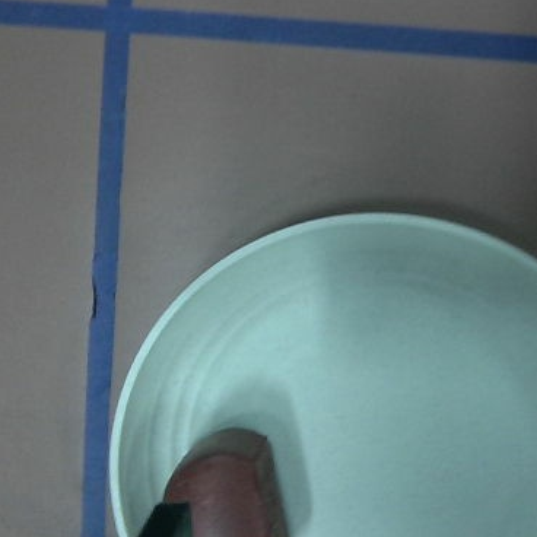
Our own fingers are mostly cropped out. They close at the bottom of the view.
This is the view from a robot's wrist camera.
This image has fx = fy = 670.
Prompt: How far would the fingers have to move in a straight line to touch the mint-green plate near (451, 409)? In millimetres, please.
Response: My estimate: 104 mm.

